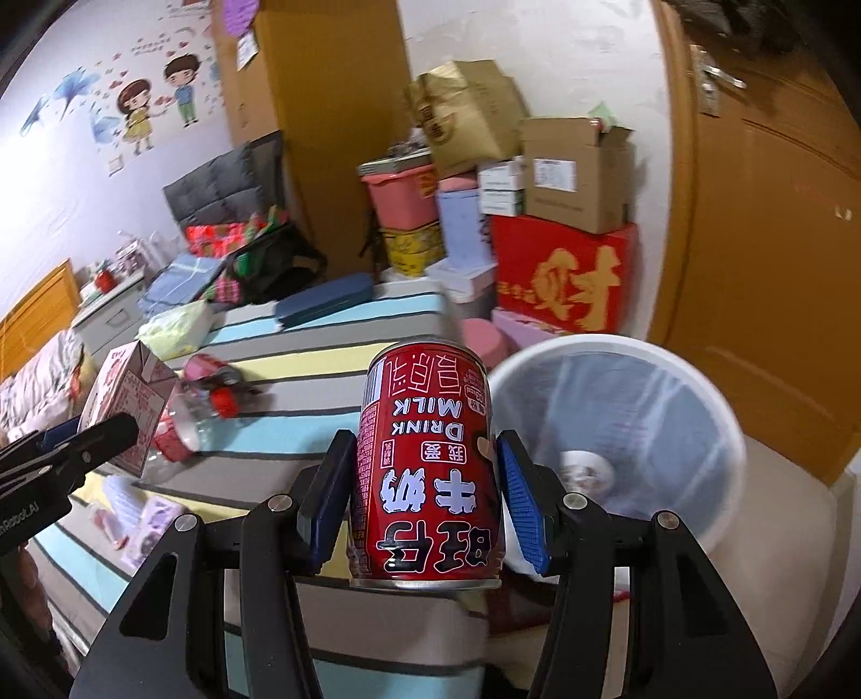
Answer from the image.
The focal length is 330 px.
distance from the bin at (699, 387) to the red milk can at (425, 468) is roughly 28.3 centimeters
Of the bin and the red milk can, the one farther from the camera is the bin.
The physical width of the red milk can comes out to 4.2 centimeters.
